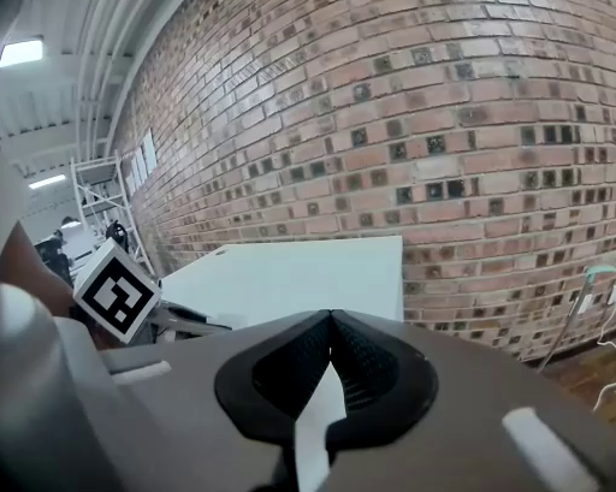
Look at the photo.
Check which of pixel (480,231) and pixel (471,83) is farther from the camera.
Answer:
Pixel (480,231).
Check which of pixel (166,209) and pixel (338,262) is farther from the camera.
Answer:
Pixel (166,209).
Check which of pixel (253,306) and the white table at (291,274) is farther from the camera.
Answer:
The white table at (291,274).
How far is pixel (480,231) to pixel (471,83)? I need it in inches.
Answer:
15.4 inches.
